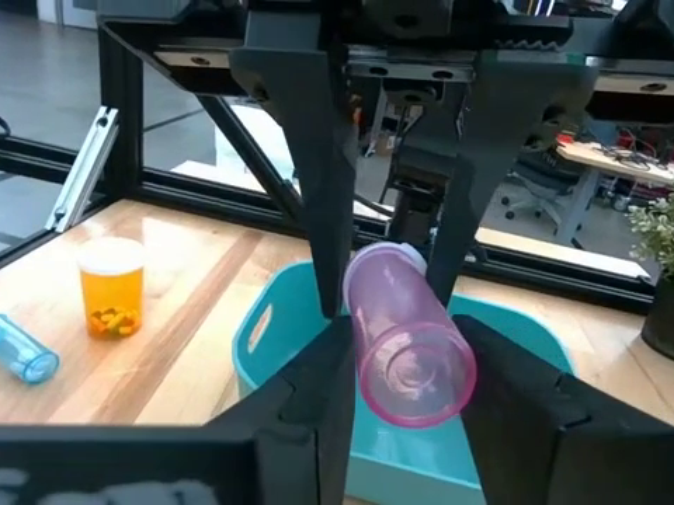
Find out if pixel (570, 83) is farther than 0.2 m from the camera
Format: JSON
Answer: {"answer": false}
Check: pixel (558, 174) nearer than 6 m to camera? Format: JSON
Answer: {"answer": true}
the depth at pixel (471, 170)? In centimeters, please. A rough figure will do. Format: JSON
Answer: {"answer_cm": 12}
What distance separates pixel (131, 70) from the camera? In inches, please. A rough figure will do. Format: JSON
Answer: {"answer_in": 20}
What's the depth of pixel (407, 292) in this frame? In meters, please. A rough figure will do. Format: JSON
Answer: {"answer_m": 0.10}
